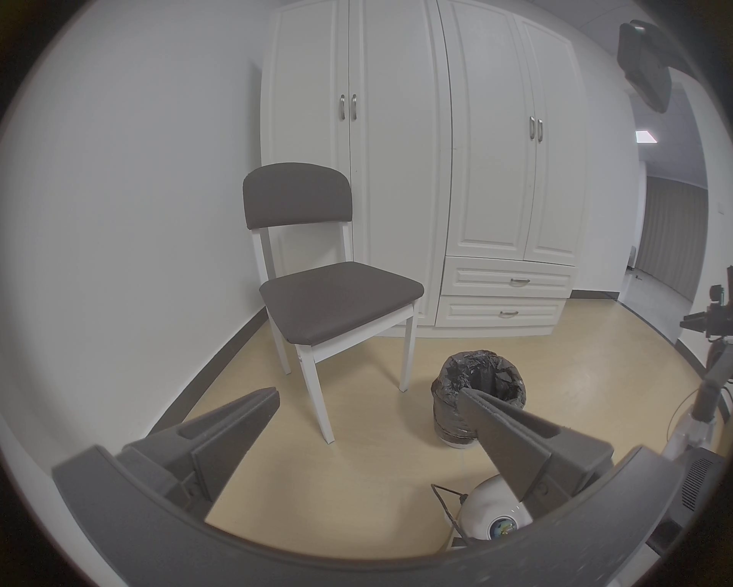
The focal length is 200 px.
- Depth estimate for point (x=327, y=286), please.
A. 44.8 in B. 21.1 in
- B
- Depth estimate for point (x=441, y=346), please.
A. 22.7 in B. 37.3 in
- B
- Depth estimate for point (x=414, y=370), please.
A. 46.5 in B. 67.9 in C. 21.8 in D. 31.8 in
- D
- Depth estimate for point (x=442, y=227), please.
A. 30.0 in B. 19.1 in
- A
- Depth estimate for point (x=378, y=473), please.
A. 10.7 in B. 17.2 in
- B
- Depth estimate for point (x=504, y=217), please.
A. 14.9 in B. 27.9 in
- B
